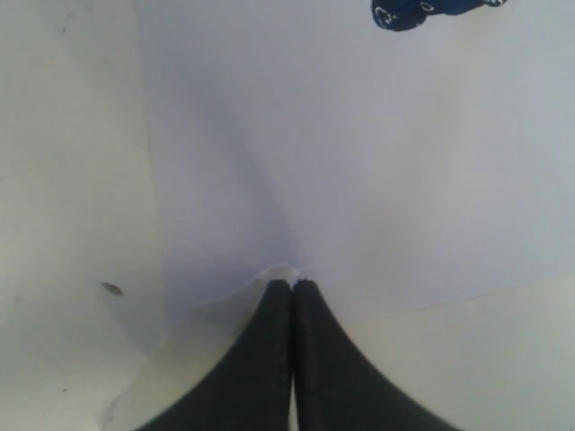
From the viewpoint of this photo, the spot at x=453, y=254 is 0.14 meters away.
Looking through the camera, the spot at x=501, y=417 is about 0.16 meters away.
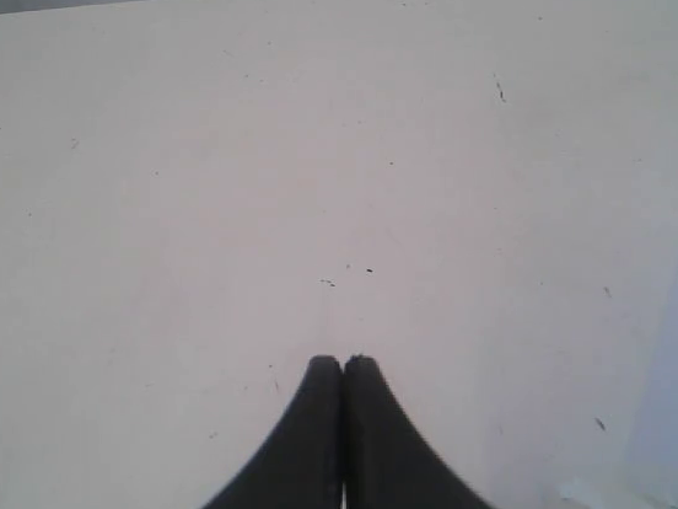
From the viewpoint of this photo, the spot at x=202, y=148 is 0.44 meters away.
Looking through the camera, the spot at x=55, y=364 is about 0.31 meters away.
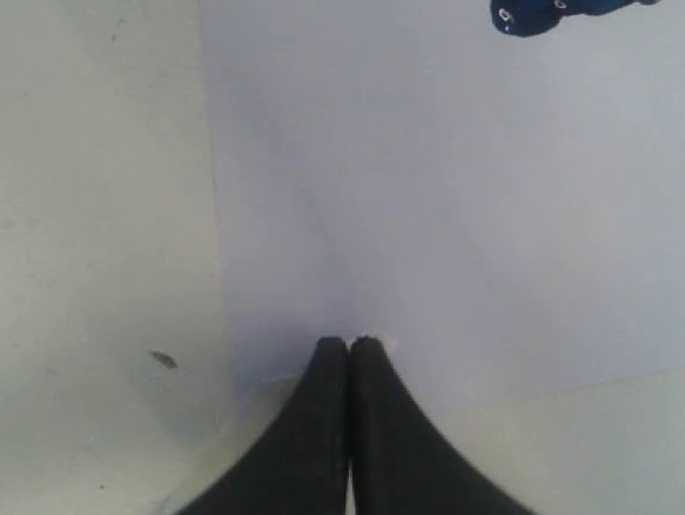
From the viewpoint of this photo, the spot at x=349, y=406 is 0.09 meters away.
Looking through the camera, the spot at x=353, y=300 is about 0.13 meters away.
